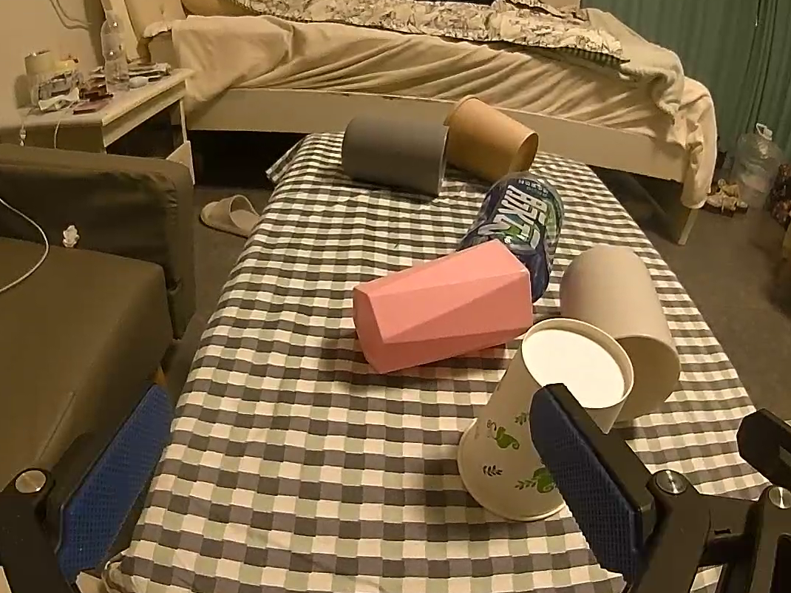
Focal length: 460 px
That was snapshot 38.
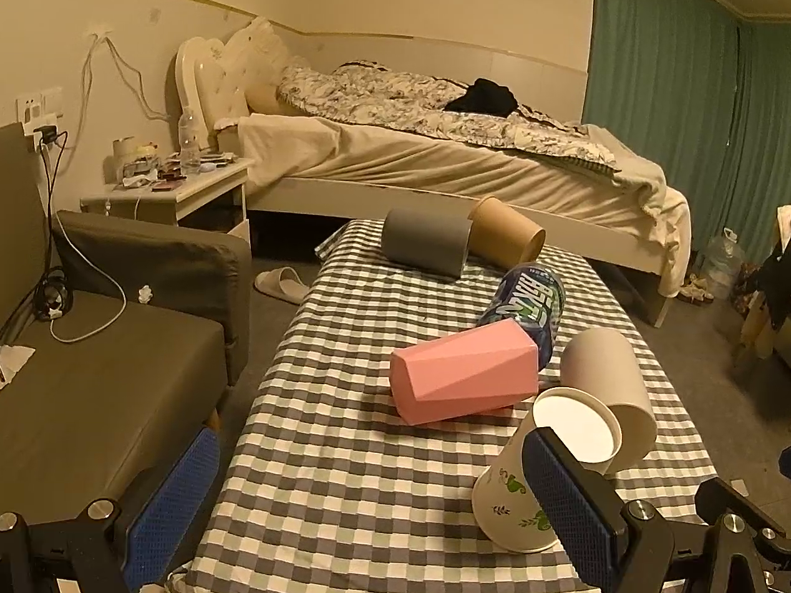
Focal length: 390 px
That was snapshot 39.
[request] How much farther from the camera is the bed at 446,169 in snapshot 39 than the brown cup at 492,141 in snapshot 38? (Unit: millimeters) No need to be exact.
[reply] 774 millimeters
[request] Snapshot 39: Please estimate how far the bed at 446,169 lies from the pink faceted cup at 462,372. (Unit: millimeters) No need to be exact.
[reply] around 1138 millimeters
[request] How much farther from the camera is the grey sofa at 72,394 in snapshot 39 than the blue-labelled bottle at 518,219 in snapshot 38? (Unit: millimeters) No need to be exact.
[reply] 187 millimeters
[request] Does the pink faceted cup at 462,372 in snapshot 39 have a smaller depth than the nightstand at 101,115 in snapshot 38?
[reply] yep
